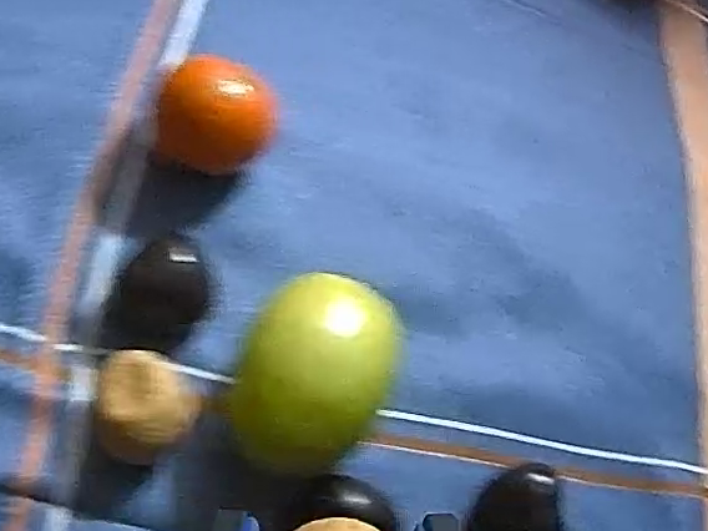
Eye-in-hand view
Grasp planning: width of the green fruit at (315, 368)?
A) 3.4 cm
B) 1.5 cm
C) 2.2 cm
A

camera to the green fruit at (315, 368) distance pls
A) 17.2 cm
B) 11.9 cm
A

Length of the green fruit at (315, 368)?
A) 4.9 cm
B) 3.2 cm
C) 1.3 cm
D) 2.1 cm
A

